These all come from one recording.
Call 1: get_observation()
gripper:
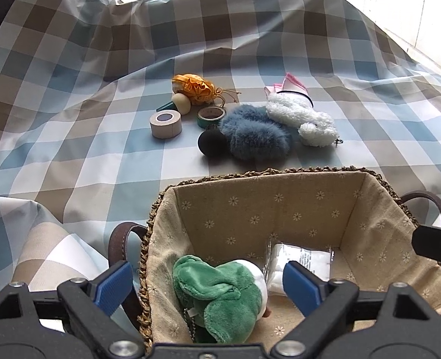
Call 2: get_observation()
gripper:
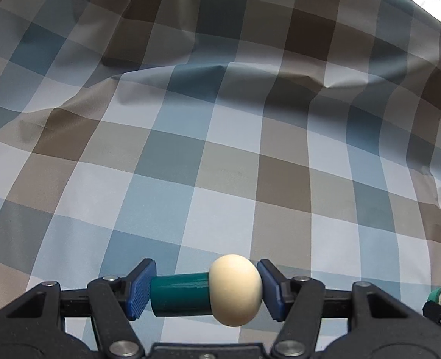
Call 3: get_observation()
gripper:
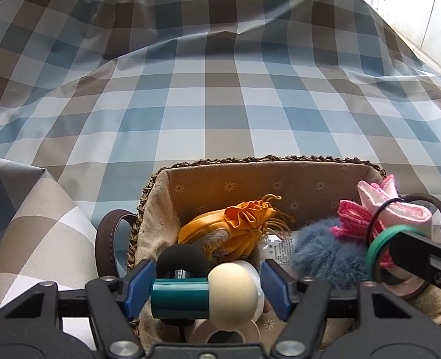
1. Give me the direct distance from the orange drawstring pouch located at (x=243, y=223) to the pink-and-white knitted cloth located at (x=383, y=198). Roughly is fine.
4 in
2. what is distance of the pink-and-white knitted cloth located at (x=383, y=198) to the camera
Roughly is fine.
7 in
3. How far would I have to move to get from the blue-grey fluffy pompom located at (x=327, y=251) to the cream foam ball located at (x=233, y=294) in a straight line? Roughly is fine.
4 in
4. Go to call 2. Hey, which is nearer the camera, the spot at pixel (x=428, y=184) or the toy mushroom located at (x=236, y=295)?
The toy mushroom located at (x=236, y=295)
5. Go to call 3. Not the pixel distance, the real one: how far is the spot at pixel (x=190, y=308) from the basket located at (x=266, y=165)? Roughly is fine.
7 in
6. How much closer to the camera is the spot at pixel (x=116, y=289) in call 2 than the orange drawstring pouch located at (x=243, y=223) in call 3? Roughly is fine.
5 in
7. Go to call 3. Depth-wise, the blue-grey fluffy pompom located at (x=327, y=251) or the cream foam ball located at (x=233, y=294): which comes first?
The cream foam ball
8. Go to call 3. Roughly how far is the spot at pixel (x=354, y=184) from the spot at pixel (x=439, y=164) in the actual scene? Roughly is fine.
10 in
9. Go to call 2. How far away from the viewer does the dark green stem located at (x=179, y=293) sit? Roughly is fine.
4 in
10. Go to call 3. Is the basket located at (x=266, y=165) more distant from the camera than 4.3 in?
Yep
